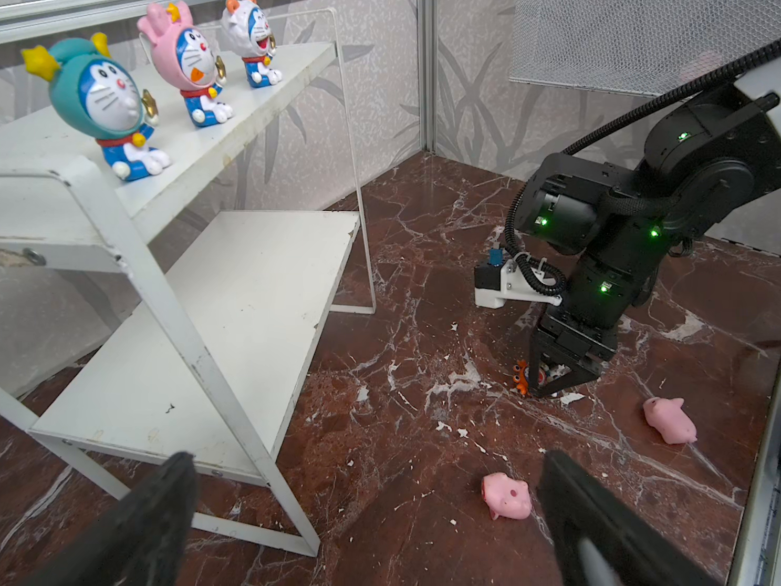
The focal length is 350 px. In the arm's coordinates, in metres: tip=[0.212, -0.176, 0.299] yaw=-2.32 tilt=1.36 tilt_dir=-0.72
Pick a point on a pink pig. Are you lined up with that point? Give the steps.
Pink pig: pixel (507, 495)
Where the gripper would land if lowered vertically: below the picture
Error right in the picture ~ 0.099 m
Error up in the picture ~ 0.086 m
Picture right, in the arm's axes = (cos(yaw), sin(yaw)) = (cos(-2.32), sin(-2.32)) = (-0.681, -0.732)
Picture up, in the arm's axes = (-sin(yaw), cos(yaw)) = (0.732, -0.681)
Move = error right * picture right + error up * picture up = 0.099 * (-0.681, -0.732) + 0.086 * (0.732, -0.681) = (-0.004, -0.131) m
Target = tip + move = (0.212, -0.176) + (-0.004, -0.131) = (0.208, -0.307) m
Length of the move = sqrt((-0.004)**2 + (-0.131)**2) = 0.131 m
Lined up (within 0.02 m)? 0.131 >= 0.02, so no
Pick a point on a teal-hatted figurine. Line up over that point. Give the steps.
Teal-hatted figurine: pixel (106, 103)
Where the gripper would land if lowered vertically: below the picture
Error right in the picture ~ -0.086 m
Error up in the picture ~ 0.097 m
Picture right, in the arm's axes = (cos(yaw), sin(yaw)) = (cos(-2.32), sin(-2.32)) = (-0.681, -0.732)
Picture up, in the arm's axes = (-sin(yaw), cos(yaw)) = (0.732, -0.681)
Move = error right * picture right + error up * picture up = -0.086 * (-0.681, -0.732) + 0.097 * (0.732, -0.681) = (0.130, -0.003) m
Target = tip + move = (0.212, -0.176) + (0.130, -0.003) = (0.342, -0.179) m
Length of the move = sqrt(0.130**2 + (-0.003)**2) = 0.130 m
Lined up to begin with (within 0.02 m)? 0.130 >= 0.02, so no
